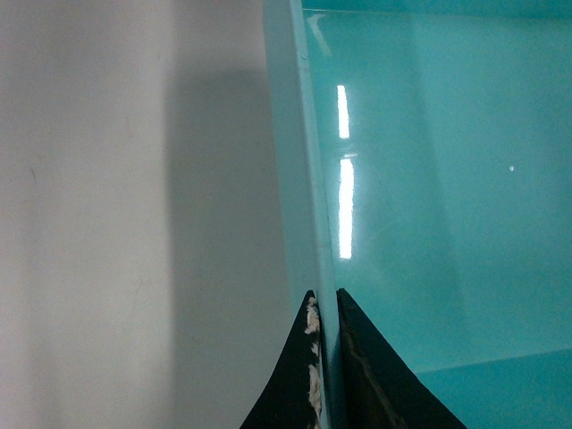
est. distance the pale tabletop @ (108, 224) to the spot at (321, 393):
8 inches
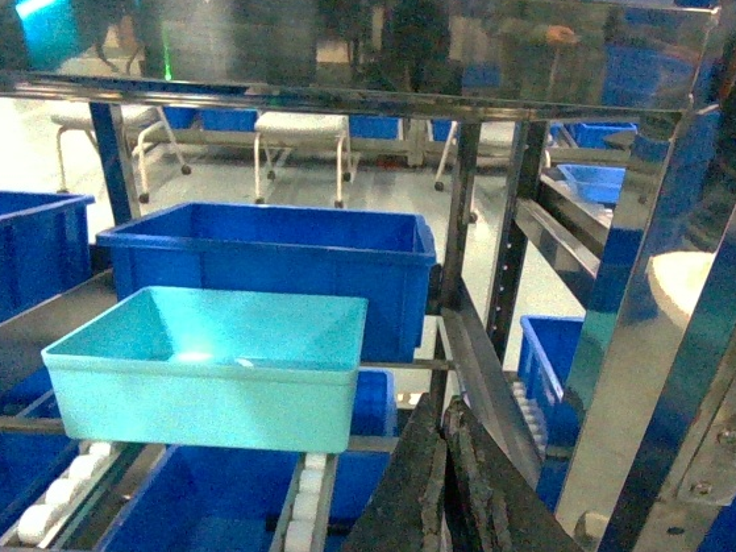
est. distance the spot at (411, 257) to the sloping rail @ (487, 385):
8 inches
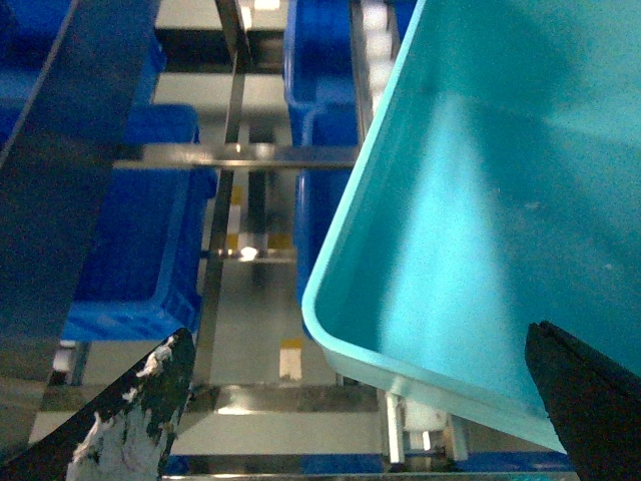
est. distance the spot at (571, 244) to the bin @ (492, 189):
2 inches
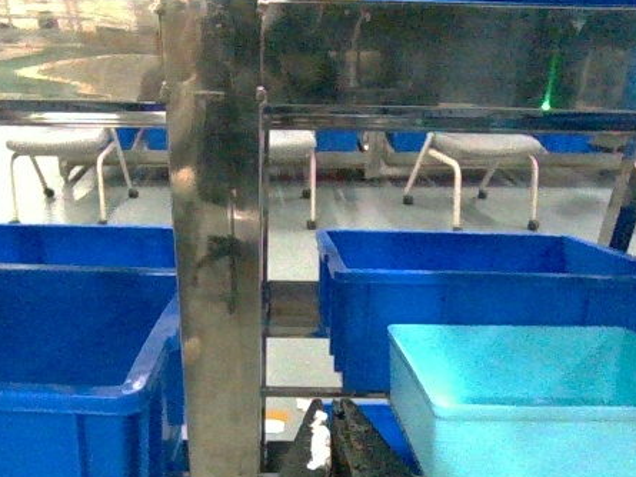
est. distance the spot at (410, 346) to the spot at (472, 427):
9 inches
